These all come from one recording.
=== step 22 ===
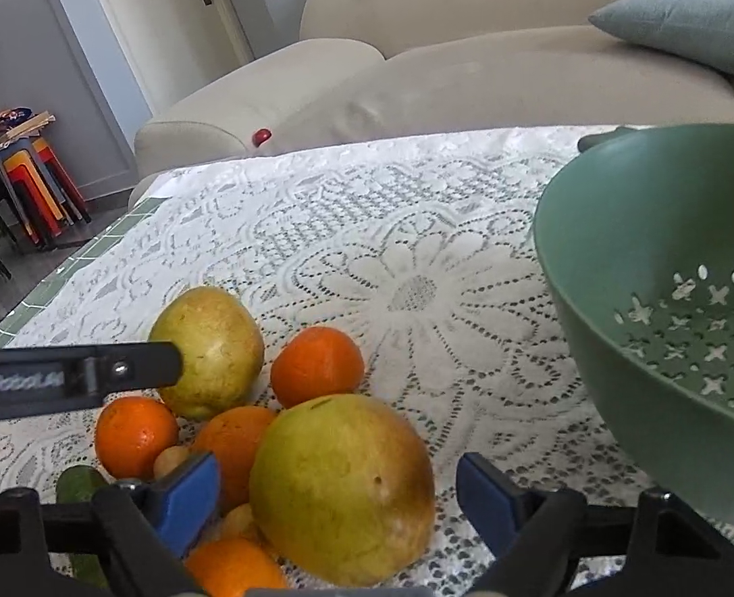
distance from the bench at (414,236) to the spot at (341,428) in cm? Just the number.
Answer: 22.4
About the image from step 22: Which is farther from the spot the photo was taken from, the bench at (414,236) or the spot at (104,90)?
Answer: spot at (104,90)
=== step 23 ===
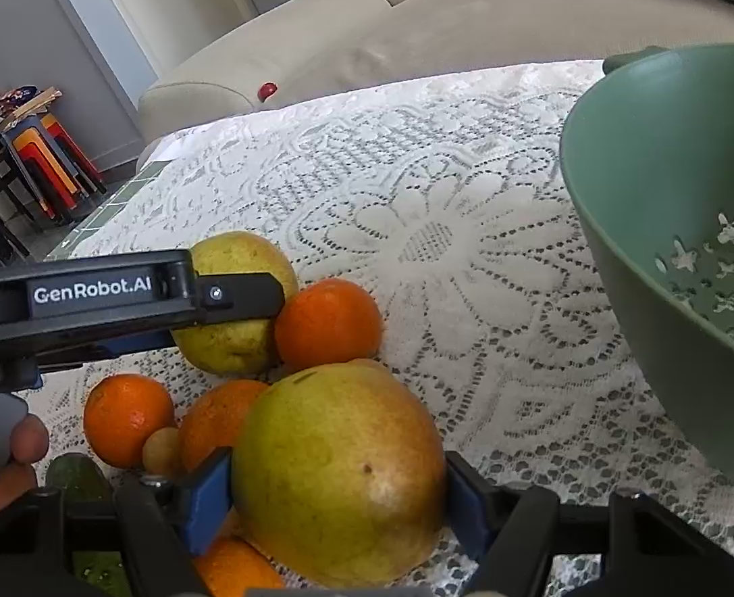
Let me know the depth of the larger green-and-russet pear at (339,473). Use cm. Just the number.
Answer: 11.6
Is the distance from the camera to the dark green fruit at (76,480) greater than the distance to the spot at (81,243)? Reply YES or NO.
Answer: NO
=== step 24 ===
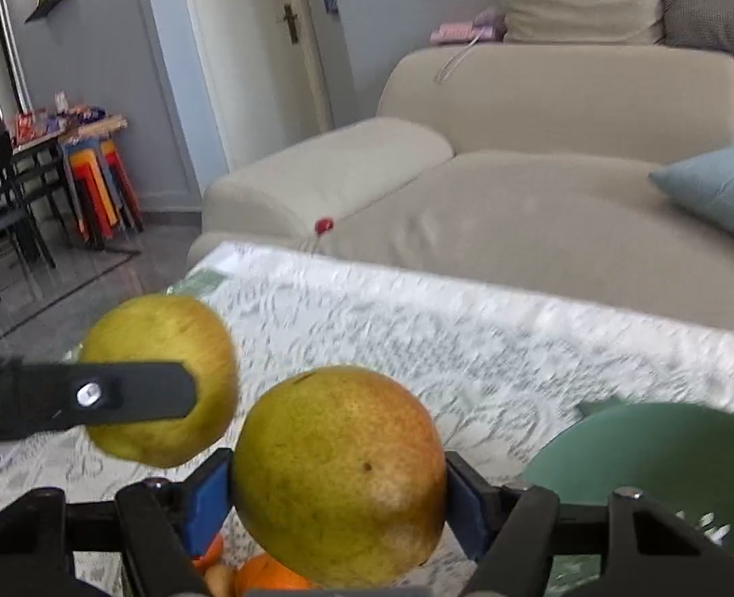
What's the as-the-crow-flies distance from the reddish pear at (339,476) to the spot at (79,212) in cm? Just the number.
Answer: 302.7
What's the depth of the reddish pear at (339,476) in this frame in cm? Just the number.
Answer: 10.5
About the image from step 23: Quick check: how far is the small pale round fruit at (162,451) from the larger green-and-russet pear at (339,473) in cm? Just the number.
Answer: 10.7
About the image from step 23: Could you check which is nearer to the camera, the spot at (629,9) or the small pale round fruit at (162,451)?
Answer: small pale round fruit at (162,451)
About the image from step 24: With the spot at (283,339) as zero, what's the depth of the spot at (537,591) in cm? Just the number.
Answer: -50.4
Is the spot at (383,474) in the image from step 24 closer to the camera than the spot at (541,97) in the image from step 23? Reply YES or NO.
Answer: YES
